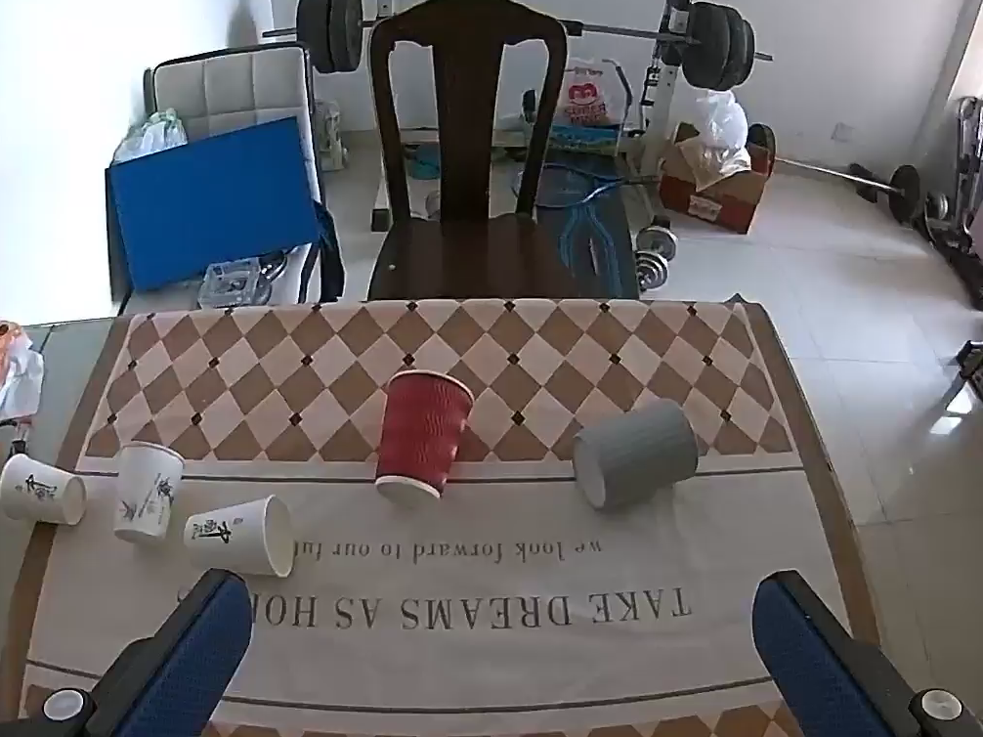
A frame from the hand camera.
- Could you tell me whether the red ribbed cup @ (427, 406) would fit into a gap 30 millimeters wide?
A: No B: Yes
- A
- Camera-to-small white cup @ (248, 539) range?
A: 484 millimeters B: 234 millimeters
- A
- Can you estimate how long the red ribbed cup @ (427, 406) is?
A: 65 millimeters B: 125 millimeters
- B
